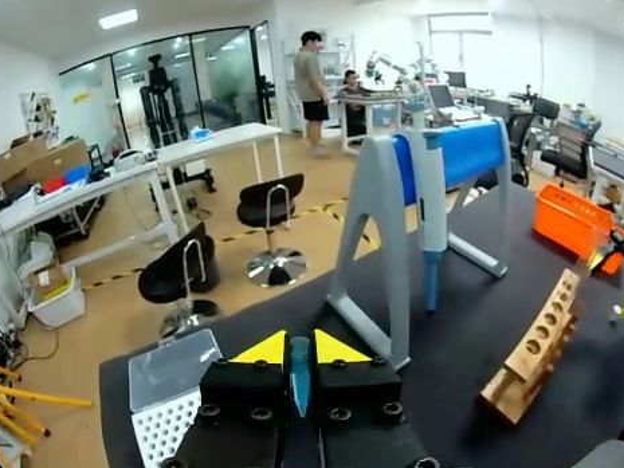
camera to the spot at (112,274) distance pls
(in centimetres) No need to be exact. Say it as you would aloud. one hundred seventy-three centimetres
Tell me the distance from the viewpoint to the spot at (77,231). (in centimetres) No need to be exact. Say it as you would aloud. two hundred seventeen centimetres
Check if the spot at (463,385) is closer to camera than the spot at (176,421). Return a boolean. false
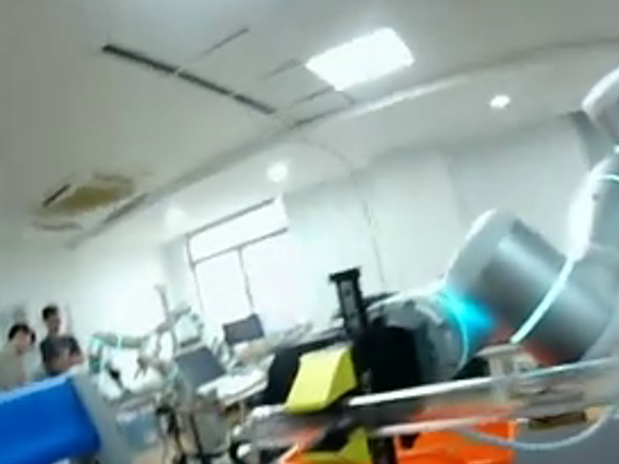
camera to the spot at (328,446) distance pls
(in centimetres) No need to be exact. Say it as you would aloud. twenty-one centimetres
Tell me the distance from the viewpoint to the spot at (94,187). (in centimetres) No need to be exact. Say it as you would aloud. four hundred twenty-one centimetres
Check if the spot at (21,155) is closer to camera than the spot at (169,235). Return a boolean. true
